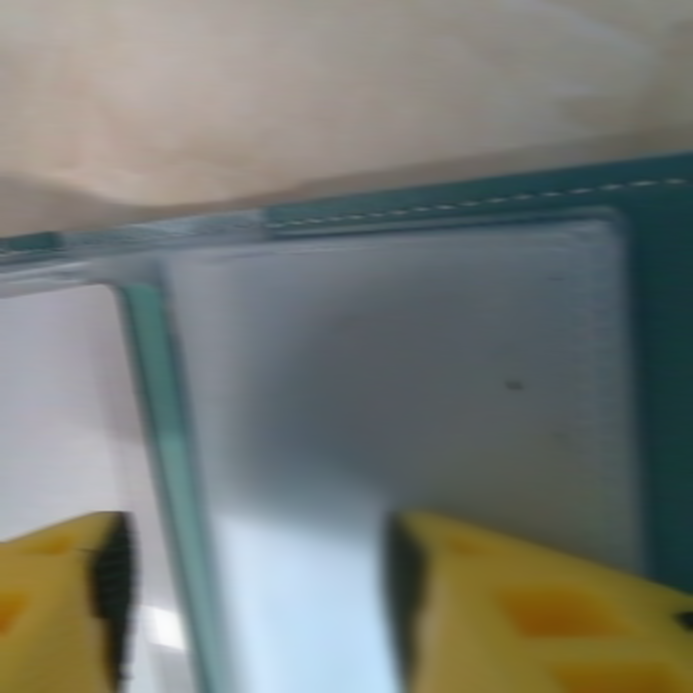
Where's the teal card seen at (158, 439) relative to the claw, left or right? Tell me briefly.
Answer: The teal card seen at (158, 439)? left.
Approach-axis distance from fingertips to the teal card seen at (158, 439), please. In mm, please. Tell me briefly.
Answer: Still 18 mm.
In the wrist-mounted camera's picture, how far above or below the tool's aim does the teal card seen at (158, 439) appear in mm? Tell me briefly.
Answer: Go 4 mm up.
